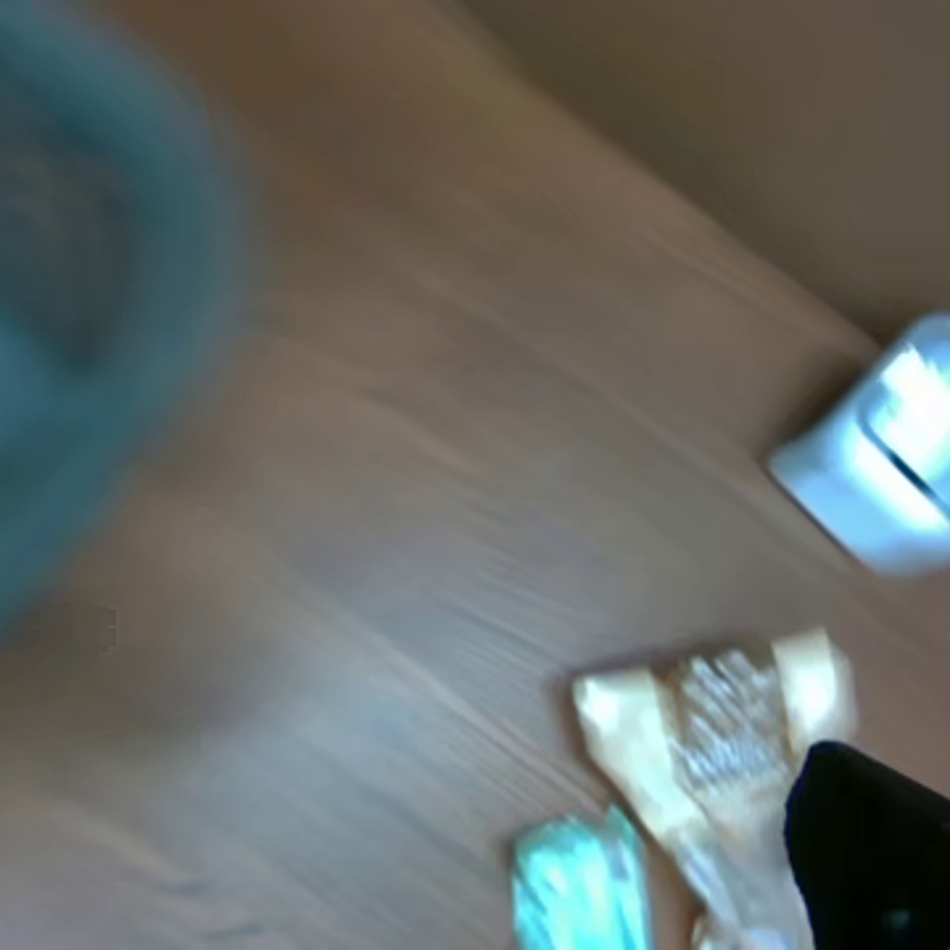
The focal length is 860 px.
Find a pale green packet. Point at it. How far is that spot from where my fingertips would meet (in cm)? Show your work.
Where the fingertips would meet: pixel (364, 780), depth ≈ 9.5 cm
Pale green packet: pixel (576, 874), depth ≈ 46.9 cm
Forward = object depth - fingertip depth = 46.9 - 9.5 = 37.4 cm
Right of the fingertips ≈ 11.3 cm
Down from the fingertips ≈ 18.5 cm
Straight-line distance = √(forward² + right² + down²) = √(37.4² + 11.3² + 18.5²) = 43.2 cm
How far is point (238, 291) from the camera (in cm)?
52.3
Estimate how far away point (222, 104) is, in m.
0.546
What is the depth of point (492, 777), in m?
0.494
